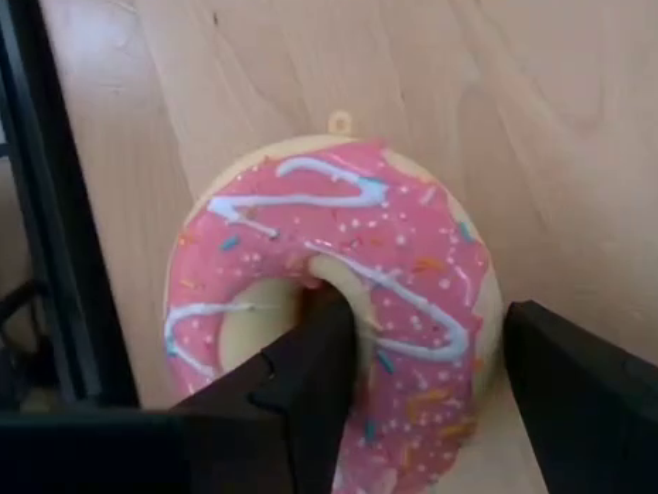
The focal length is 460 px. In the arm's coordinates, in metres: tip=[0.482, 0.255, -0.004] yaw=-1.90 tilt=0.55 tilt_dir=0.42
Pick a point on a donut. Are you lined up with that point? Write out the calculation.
Donut: at (326, 211)
Going straight down, the gripper lands at: (436, 315)
Offset right in the image ≈ -0.015 m
Offset up in the image ≈ 0.022 m
Image right, in the arm's axes = (cos(yaw), sin(yaw)) = (cos(-1.90), sin(-1.90)) = (-0.323, -0.946)
Image up, in the arm's axes = (-sin(yaw), cos(yaw)) = (0.946, -0.323)
Move = offset right × image right + offset up × image up = -0.015 × (-0.323, -0.946) + 0.022 × (0.946, -0.323) = (0.026, 0.007) m
Goal = tip + move = (0.482, 0.255) + (0.026, 0.007) = (0.508, 0.262) m
Length of the move = √(0.026² + 0.007²) = 0.027 m
Lined up (within 0.02 m)? 0.027 ≥ 0.02, so no
